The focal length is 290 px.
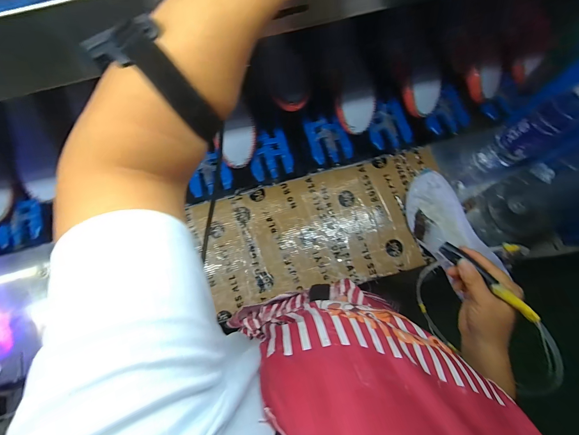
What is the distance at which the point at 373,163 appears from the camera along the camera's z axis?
2.004 ft

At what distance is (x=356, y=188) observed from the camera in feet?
1.959

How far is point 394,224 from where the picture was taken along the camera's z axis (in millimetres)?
586

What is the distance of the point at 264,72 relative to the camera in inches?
25.08

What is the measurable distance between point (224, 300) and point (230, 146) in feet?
1.064

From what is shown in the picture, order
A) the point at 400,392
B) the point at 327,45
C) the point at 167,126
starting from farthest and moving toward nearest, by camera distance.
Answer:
the point at 327,45
the point at 400,392
the point at 167,126

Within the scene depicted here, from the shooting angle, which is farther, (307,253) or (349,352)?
(307,253)

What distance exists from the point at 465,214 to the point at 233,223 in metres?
0.459

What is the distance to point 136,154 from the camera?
0.184 metres

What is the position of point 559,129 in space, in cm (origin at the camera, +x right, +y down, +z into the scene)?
(48.6, -15.9, 51.8)

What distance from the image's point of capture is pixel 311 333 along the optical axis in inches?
10.12

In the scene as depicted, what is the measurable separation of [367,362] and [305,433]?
8.3cm

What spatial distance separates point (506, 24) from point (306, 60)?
474mm

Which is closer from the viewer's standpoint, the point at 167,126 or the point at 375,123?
the point at 167,126

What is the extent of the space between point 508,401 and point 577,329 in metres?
0.485

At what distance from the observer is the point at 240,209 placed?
0.587m

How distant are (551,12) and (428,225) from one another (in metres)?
0.591

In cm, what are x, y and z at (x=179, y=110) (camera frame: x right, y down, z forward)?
(-7.3, -7.0, 19.0)

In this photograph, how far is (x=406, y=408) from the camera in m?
0.202

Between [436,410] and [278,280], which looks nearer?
[436,410]

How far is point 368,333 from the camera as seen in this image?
26.4 cm

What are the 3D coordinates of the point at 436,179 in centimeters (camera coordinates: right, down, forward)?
(29.0, -7.4, 56.9)

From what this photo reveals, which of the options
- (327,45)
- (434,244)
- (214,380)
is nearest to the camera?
(214,380)
